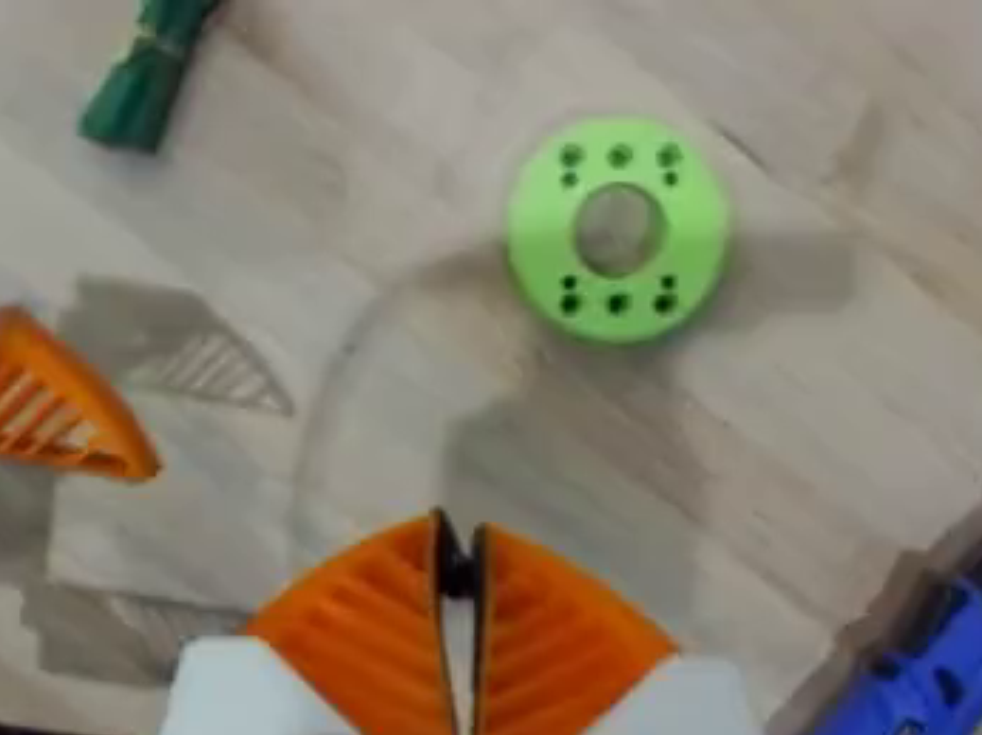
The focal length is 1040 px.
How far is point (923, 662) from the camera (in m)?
0.432
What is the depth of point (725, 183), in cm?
42.9
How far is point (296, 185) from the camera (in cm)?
43.4
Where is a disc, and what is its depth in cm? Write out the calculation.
Location: (608, 302)
Edge pixels: (537, 152), (695, 311)
Size in the image = √((695 - 537)² + (311 - 152)²) = 224 px
Actual size ≈ 9.0 cm
Depth = focal length × actual size / size in the image = 1040 × 9.0 / 224 = 41.8 cm
